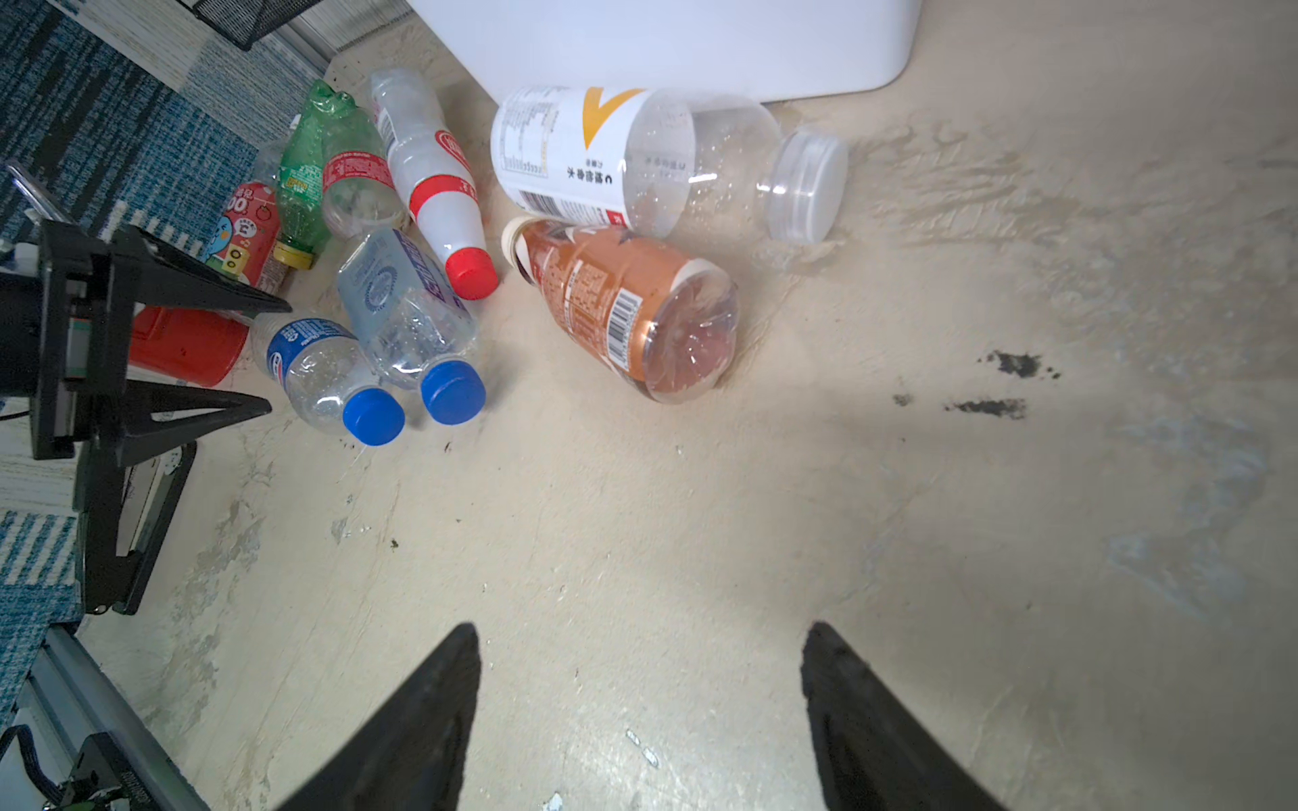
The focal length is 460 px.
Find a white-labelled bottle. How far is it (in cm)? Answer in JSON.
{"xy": [426, 156], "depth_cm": 32.1}
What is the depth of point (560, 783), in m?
0.20
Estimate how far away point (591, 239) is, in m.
0.20
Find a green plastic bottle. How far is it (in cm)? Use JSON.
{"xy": [304, 234], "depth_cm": 44.4}
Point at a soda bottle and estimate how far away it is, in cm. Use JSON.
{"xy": [412, 322], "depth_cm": 26.7}
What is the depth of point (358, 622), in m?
0.28
